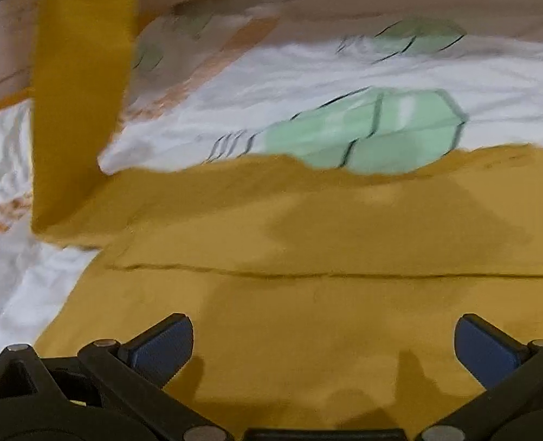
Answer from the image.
Question: The spot at <419, 162> is how far from the camera, in inches? Answer in JSON.
Answer: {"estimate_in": 13.0}

Question: The spot at <117, 256> is how far from the camera, in inches? Answer in JSON.
Answer: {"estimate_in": 12.1}

Question: The spot at <59, 68> is how far from the camera, in inches? Answer in JSON.
Answer: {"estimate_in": 10.6}

